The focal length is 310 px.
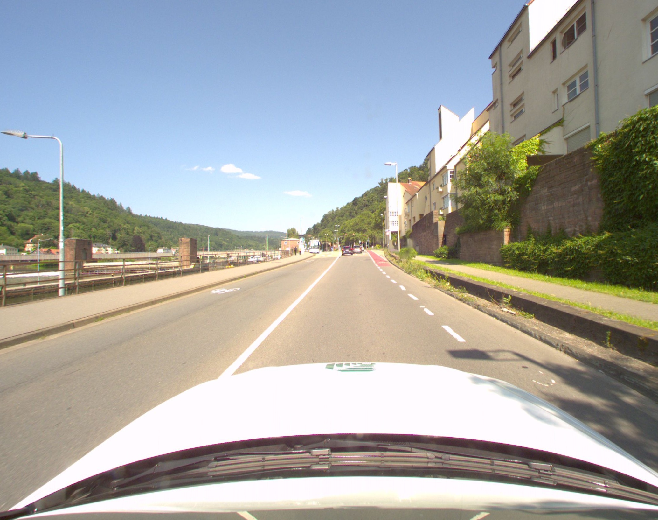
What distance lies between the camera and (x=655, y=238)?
23.5ft

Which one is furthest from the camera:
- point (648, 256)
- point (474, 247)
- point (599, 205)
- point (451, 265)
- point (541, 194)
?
point (474, 247)

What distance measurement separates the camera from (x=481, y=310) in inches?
280

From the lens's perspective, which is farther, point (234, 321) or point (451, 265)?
point (451, 265)

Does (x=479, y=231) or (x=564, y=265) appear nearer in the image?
(x=564, y=265)

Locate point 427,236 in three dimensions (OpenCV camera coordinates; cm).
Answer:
(1016, -236, 3089)

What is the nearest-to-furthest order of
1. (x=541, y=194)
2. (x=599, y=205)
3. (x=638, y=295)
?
(x=638, y=295) < (x=599, y=205) < (x=541, y=194)

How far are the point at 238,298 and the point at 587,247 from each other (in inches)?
437

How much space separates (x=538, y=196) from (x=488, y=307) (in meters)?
9.20

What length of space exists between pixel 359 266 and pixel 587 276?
48.7ft

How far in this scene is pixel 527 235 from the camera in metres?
14.1

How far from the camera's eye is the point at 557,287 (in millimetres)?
8473

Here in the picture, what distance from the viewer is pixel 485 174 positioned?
15.2 m

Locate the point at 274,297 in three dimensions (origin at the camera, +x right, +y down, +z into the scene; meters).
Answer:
(-1.68, 1.16, 9.90)

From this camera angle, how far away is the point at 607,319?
14.3 ft

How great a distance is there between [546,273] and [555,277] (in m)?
1.28

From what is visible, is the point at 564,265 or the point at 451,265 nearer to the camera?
the point at 564,265

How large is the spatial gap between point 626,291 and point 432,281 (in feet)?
17.5

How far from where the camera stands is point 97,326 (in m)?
7.05

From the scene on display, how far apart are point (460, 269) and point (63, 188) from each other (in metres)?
16.1

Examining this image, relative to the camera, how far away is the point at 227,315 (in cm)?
752

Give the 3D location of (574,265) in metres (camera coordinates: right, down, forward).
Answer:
(8.18, 0.19, 9.81)

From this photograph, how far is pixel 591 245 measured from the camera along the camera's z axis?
913 centimetres
